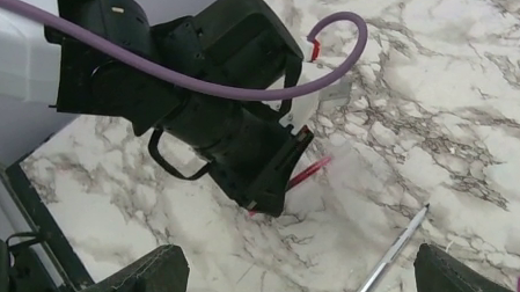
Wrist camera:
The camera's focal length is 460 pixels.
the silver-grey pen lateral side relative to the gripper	Right
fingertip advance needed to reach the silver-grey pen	6.7 inches
